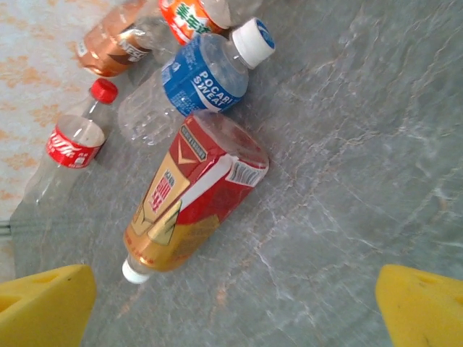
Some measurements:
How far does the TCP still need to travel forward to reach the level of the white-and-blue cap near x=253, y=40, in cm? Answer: 15.9cm
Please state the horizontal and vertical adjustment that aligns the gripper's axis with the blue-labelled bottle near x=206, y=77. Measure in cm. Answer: 2.2cm to the left; 4.2cm up
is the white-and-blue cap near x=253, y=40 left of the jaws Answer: No
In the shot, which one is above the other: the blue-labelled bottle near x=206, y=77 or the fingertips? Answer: The blue-labelled bottle near x=206, y=77
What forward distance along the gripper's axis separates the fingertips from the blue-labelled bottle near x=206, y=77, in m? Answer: 0.157m
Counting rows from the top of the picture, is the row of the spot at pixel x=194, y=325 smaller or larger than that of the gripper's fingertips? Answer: Larger
